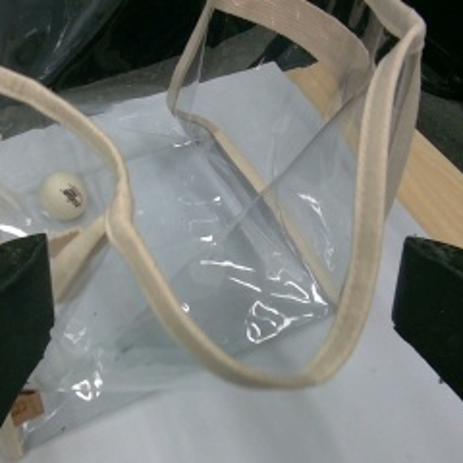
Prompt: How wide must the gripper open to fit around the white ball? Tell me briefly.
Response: Something like 39 millimetres.

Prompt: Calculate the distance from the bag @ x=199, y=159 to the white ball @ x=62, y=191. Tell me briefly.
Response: 127 millimetres or so.

